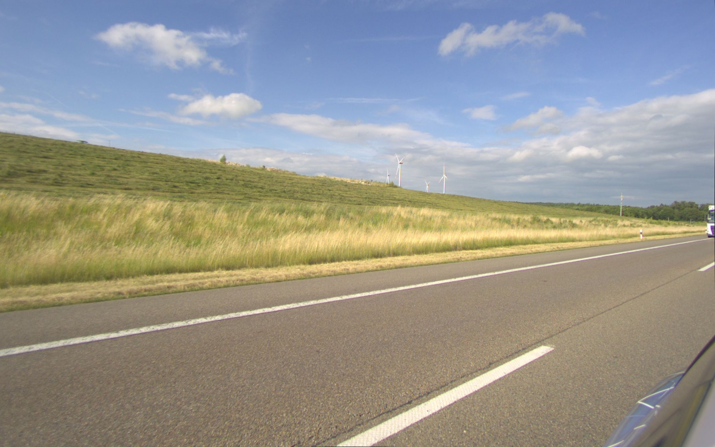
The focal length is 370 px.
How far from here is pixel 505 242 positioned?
23474 mm

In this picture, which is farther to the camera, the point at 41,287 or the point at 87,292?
the point at 41,287

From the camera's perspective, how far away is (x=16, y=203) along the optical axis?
59.3ft

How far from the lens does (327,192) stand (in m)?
56.1

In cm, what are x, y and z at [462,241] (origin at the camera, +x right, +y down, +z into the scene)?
(613, 120, 2060)

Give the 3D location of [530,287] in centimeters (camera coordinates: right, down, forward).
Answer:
(408, 150, 849)

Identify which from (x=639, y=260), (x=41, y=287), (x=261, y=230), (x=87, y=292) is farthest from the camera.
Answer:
(x=261, y=230)

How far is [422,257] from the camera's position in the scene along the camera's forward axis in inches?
641

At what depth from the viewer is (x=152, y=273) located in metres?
10.5

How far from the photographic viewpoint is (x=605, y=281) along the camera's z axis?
9528 millimetres

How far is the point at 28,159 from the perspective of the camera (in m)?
35.7

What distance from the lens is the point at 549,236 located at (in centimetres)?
2813

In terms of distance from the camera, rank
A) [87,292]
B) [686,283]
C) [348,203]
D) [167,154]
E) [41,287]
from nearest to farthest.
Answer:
[87,292] < [41,287] < [686,283] < [348,203] < [167,154]

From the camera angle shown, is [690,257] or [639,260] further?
[690,257]

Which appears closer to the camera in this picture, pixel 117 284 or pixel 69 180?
pixel 117 284

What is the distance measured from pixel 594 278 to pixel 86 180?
3691 centimetres

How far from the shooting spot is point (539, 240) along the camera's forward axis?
26706mm

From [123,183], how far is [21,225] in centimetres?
1942

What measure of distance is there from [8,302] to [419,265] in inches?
420

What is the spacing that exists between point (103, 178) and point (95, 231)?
19.9 m

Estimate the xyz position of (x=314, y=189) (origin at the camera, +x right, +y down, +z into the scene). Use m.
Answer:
(-5.84, -4.27, 55.86)

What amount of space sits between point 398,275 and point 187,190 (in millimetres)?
29990

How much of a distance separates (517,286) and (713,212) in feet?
180
